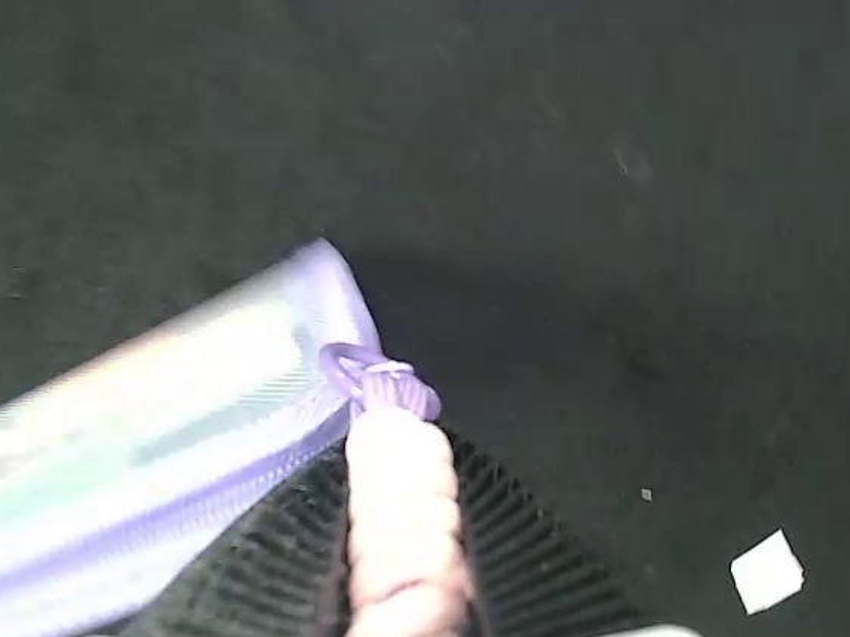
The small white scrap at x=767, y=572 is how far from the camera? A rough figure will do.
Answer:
approximately 26cm
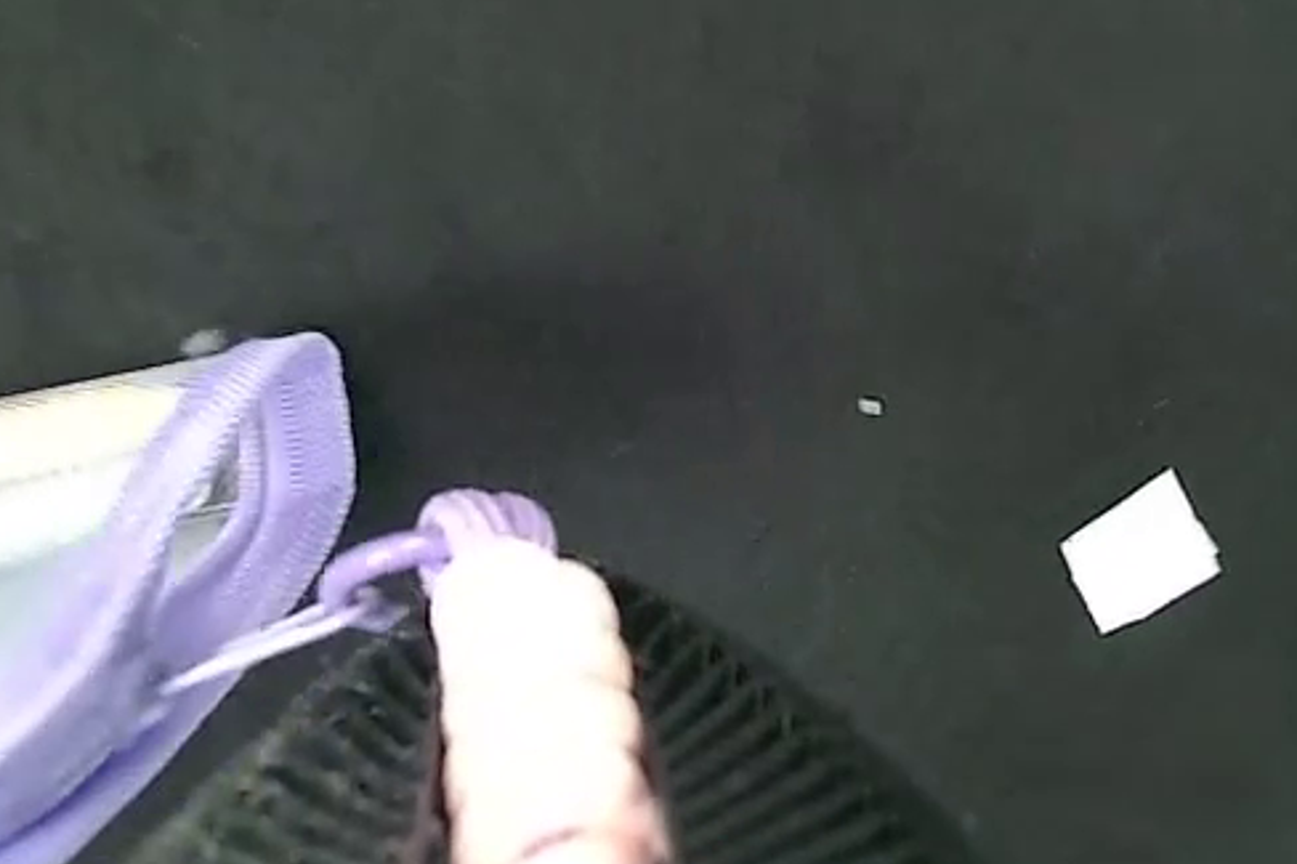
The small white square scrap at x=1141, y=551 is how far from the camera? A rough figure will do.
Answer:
approximately 22cm
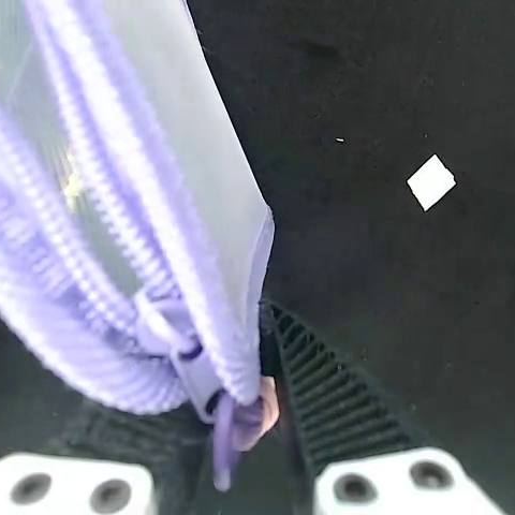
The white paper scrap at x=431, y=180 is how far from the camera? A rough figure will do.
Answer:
approximately 28cm
